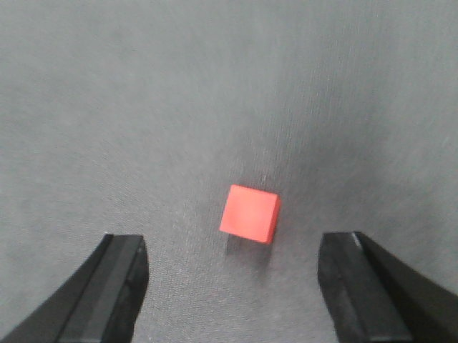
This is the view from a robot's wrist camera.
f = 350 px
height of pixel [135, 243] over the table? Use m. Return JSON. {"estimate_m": 0.177}
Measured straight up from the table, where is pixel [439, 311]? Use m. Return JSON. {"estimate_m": 0.198}
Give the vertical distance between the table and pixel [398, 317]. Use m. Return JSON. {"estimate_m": 0.191}
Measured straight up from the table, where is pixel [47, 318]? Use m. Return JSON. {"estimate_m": 0.205}
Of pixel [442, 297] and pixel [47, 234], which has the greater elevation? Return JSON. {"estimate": "pixel [442, 297]"}
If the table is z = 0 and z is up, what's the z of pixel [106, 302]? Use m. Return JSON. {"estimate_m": 0.197}
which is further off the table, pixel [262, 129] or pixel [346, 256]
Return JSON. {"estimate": "pixel [346, 256]"}
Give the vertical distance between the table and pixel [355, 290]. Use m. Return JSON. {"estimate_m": 0.183}
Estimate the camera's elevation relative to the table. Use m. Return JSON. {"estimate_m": 0.281}
